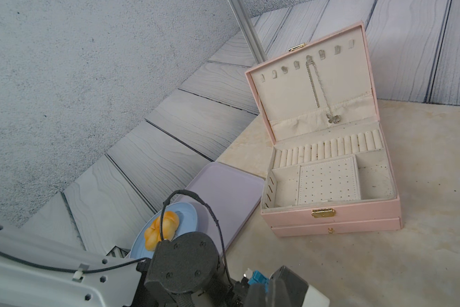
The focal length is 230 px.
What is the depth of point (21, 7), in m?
0.509
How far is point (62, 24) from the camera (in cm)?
55.2
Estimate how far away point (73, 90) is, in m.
0.600
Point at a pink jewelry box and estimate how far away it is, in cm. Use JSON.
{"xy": [358, 217], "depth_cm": 37.4}
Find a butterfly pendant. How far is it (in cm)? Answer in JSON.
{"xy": [334, 119], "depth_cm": 48.0}
